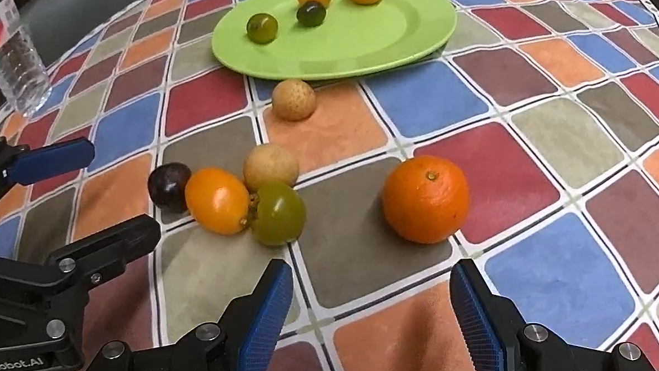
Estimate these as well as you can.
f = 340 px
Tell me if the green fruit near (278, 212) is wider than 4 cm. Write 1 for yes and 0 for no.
0

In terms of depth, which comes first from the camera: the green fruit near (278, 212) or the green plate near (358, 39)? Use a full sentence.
Looking at the green fruit near (278, 212) and the green plate near (358, 39), what sits nearer the lens is the green fruit.

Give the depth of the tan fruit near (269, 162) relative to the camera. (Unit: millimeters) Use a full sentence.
The tan fruit near (269, 162) lies at roughly 164 mm from the camera.

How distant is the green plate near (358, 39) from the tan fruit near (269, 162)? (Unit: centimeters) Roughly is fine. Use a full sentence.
The Euclidean distance from the tan fruit near (269, 162) to the green plate near (358, 39) measures 16 cm.

